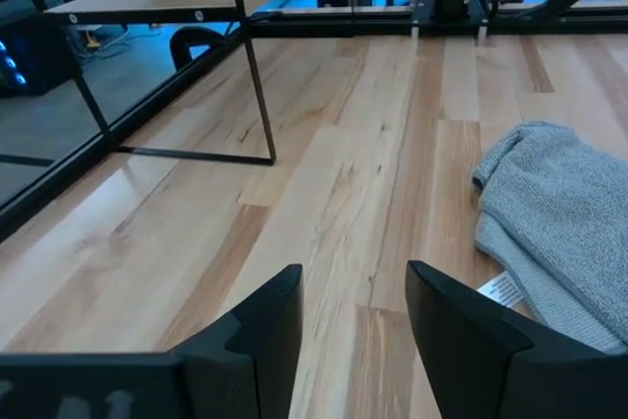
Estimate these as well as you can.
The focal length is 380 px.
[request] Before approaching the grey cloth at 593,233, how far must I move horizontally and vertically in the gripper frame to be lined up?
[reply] Move the gripper 18 centimeters to the right and 5 centimeters down.
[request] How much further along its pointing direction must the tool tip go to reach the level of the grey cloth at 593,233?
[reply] Approx. 15 centimeters.
